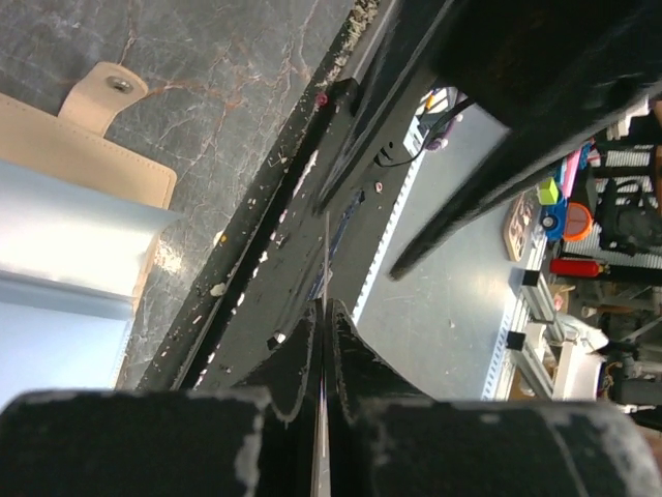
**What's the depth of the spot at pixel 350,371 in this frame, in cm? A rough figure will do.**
8

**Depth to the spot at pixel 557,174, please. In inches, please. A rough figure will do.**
30

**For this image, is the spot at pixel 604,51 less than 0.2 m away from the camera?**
yes

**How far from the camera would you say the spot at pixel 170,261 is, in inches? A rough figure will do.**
10

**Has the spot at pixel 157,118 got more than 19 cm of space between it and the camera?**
yes

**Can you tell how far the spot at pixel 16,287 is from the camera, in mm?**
188

